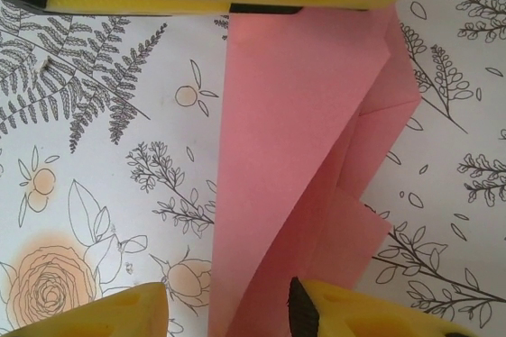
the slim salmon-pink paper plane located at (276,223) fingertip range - 2.3 cm
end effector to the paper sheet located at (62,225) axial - 4.3 cm
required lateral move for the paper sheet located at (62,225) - left
